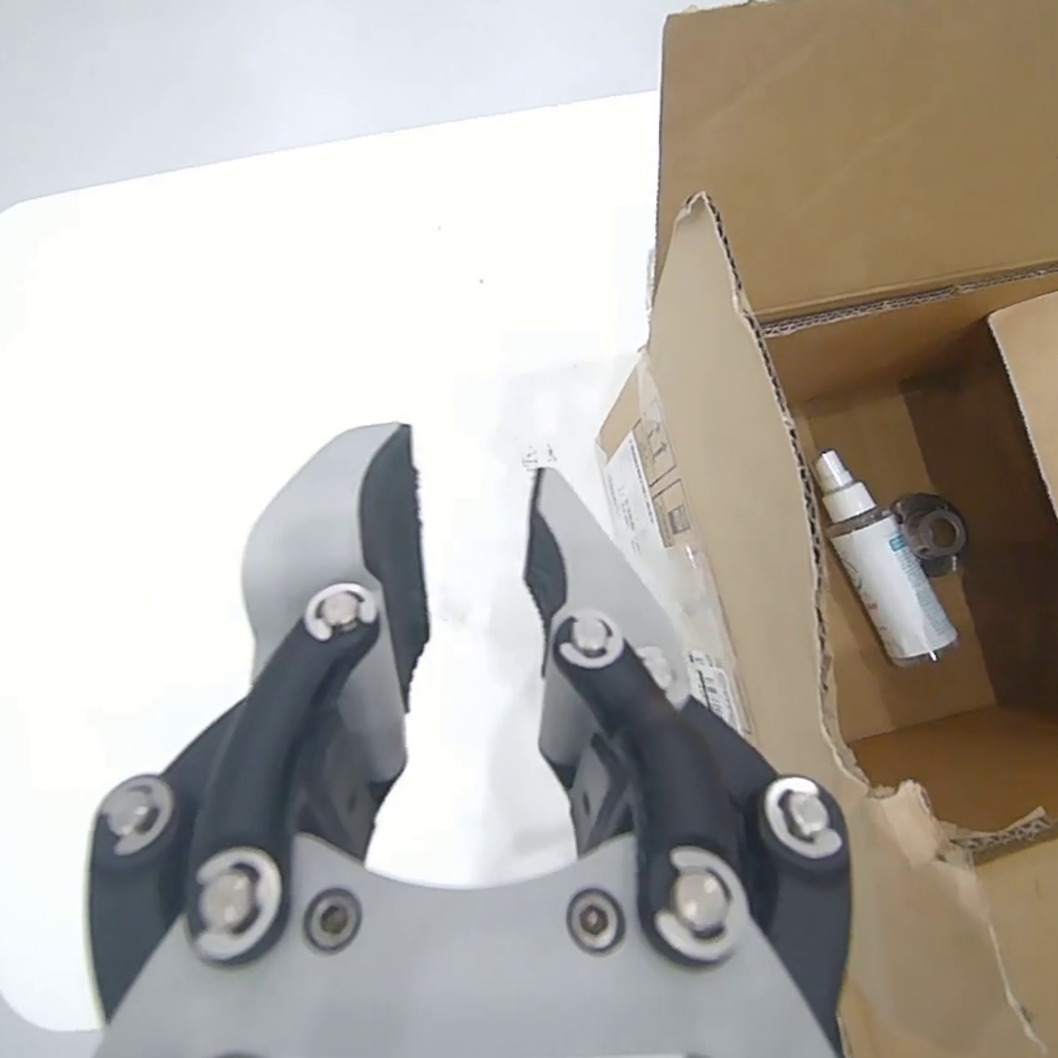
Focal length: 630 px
To grasp the spray bottle, what opening width is needed in metres?

0.039 metres

Roughly how far is the box located at (963, 116) from the spray bottle located at (885, 564) in the actual scene in metres?

0.250 metres

What's the overall length of the spray bottle in metres?

0.139 metres

